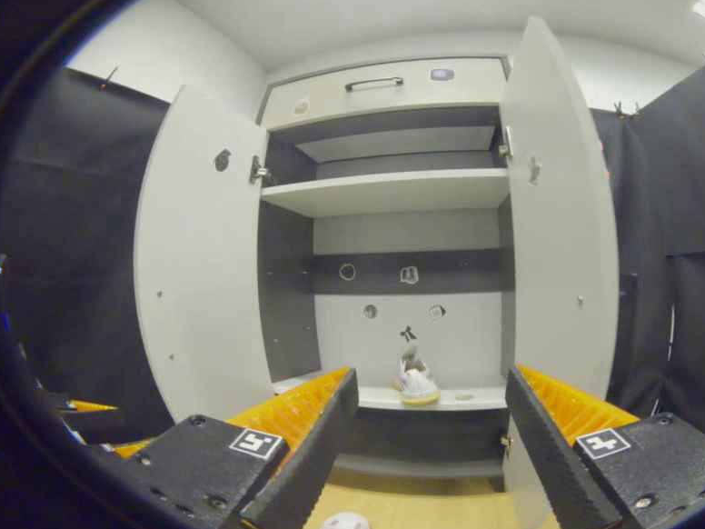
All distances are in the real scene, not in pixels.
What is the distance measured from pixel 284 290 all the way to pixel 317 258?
174 mm

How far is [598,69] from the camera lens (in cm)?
68.7

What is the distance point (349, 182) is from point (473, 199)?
276 mm

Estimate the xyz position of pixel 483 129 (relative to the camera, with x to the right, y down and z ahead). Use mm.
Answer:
(270, -341, 524)

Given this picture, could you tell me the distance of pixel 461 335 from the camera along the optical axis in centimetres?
66.1

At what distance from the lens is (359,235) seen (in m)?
0.756

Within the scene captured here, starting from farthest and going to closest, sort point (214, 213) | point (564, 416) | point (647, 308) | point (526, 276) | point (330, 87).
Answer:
point (647, 308)
point (330, 87)
point (214, 213)
point (526, 276)
point (564, 416)

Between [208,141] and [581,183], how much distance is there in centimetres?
50.4

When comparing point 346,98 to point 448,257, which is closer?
point 346,98

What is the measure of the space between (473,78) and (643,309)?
103.1 cm

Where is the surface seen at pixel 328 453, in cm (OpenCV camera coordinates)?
(-1.6, 8.6, 9.5)

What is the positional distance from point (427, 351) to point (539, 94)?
0.665 m

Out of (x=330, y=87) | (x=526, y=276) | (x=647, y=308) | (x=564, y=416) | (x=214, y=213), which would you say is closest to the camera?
(x=564, y=416)

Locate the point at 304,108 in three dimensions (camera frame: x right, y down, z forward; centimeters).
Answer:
(-12.2, -36.1, 52.3)

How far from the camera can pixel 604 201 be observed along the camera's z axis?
145 mm

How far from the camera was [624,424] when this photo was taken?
47mm

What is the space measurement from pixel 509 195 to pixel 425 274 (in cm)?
29.9

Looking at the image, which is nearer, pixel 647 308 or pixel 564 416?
pixel 564 416

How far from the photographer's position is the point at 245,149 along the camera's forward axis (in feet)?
1.601

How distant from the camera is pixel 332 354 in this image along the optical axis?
770 millimetres

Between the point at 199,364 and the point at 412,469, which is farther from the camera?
the point at 412,469

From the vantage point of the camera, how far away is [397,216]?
2.381 ft

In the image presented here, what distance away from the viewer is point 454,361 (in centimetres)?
66.4
